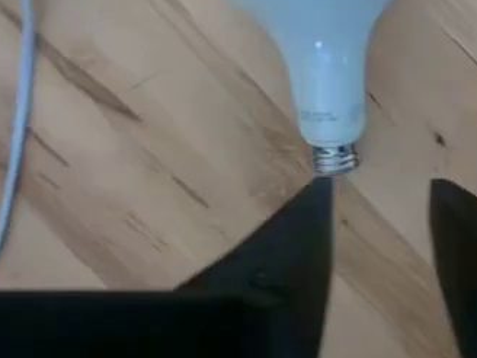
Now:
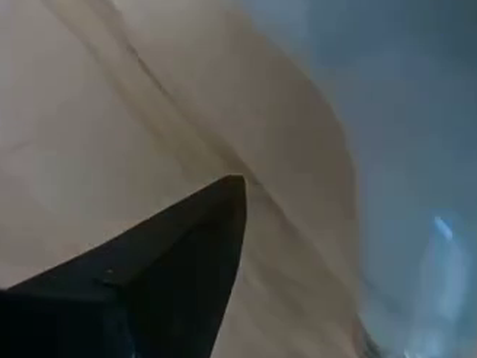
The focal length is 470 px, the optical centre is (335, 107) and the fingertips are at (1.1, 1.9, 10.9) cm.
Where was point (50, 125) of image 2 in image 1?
[164, 66]
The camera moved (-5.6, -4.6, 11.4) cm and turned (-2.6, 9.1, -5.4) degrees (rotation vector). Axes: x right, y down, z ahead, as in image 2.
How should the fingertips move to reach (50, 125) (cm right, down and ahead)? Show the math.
Match in image 1: (164, 66)
Lens distortion: small
Without the rotation = (164, 66) rotated by (2.6, -9.1, 5.4) degrees = (78, 20)
Parallax in y = 20 - 125 = -105 px
Pixels from centre = 20 - 107 = -87 px
Depth = (focal length * move down - pixels from centre * move ahead) / parallax = (470 * (-4.6) - (-87) * 11.4) / (-105) = (-2162 - (-991.8)) / (-105) = -1170.2 / (-105) = 11.1 cm
Right of the camera = (x - centre x) * depth / focal length = (50 - 335) * 11.1 / 470 = -6.7 cm
Down from the camera = (y - centre y) * depth / focal length = (125 - 107) * 11.1 / 470 = 0.4 cm
Offset = (right, down, depth) - fingertips = (-6.7, 0.4, 11.1) - (1.1, 1.9, 10.9) = (-7.8, -1.5, 0.2) cm
Between the fingers? no
